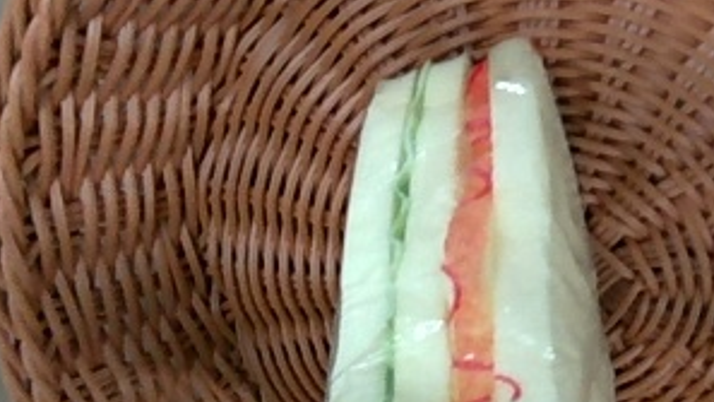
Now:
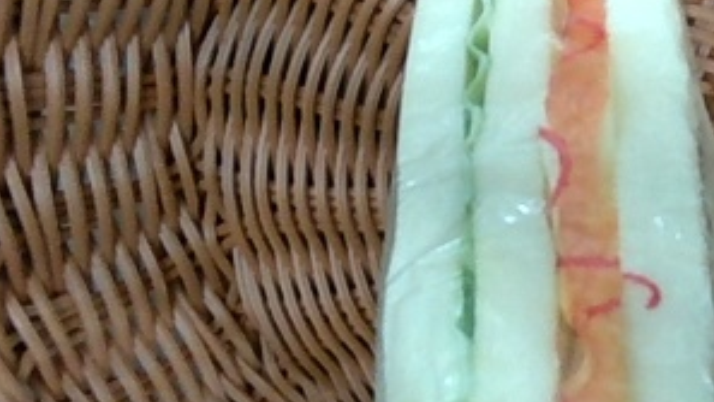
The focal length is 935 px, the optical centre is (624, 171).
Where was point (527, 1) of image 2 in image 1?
[438, 153]
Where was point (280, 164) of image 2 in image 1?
[267, 256]
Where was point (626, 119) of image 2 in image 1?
[503, 253]
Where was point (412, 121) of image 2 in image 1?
[353, 250]
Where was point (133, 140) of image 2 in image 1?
[151, 243]
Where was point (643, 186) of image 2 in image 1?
[513, 307]
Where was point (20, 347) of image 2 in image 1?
out of view
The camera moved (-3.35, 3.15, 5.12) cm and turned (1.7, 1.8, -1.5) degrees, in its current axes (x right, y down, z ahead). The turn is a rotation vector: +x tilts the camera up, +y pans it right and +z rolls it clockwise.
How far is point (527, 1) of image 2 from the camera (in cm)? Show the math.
Same point in image 1: (438, 153)
Lens distortion: small
Without the rotation = (438, 153) rotated by (-1.7, -1.8, 1.5) degrees = (407, 175)
Shift in y = 175 - 1 = 174 px
Pixels from centre = 175 - 171 = 4 px
Depth = (focal length * move down - pixels from centre * move ahead) / shift = (935 * 3.15 - 4 * 5.12) / 174 = (2945.25 - 20.48) / 174 = 2924.77 / 174 = 16.8 cm
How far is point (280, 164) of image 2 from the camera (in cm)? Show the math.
Same point in image 1: (267, 256)
Lens distortion: small
Without the rotation = (267, 256) rotated by (-1.7, -1.8, 1.5) degrees = (229, 275)
Shift in y = 275 - 164 = 111 px
Pixels from centre = 275 - 171 = 104 px
Depth = (focal length * move down - pixels from centre * move ahead) / shift = (935 * 3.15 - 104 * 5.12) / 111 = (2945.25 - 532.48) / 111 = 2412.77 / 111 = 21.7 cm
